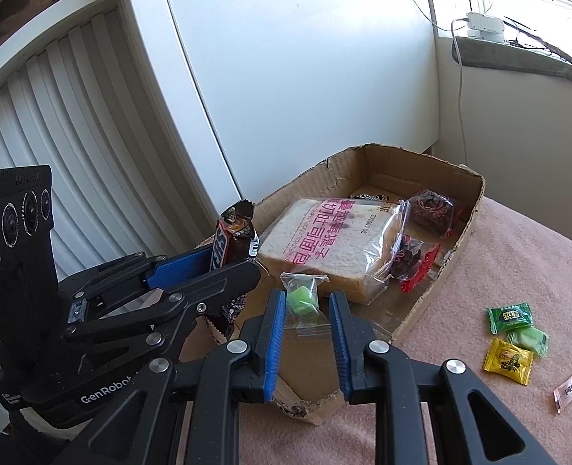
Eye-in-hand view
Distance of the spot at (90,241) from the lens? Answer: ~34.4 centimetres
What distance is the red-tied packet seen at (413,262) from the camera at? Answer: ~19.2 centimetres
If I'm looking through this camera, how far away is the green wrapped candy seen at (509,316)? Answer: ~14.2 centimetres
Report the point-to-point distance between the spot at (383,21) and the green wrapped candy seen at (509,316). Answer: ~50.6 centimetres
Which one is closer up, the spot at (508,175) or the spot at (383,21)? Answer: The spot at (383,21)
Distance of the spot at (516,256) from camera < 9.5 centimetres? Answer: No
Find the depth of the spot at (305,424). Answer: ~14.2 centimetres
